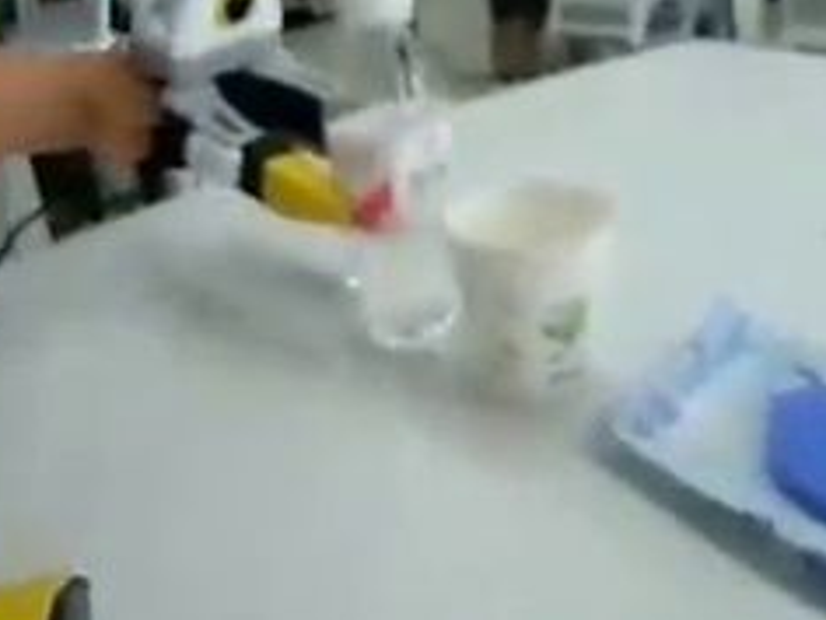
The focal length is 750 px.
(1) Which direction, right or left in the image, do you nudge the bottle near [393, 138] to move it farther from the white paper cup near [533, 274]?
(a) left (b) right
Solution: a
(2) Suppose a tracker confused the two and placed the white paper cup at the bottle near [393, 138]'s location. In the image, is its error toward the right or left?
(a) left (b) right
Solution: a
